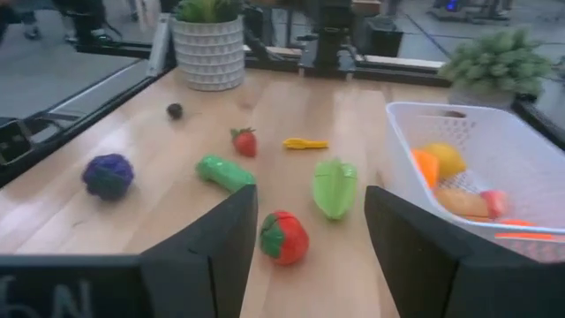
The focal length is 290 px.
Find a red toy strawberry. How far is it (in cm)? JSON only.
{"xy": [244, 140], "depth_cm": 38.5}
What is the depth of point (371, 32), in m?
2.24
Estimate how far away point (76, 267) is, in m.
0.03
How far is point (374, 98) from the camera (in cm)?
56.6
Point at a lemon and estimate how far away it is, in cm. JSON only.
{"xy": [452, 162], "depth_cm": 33.7}
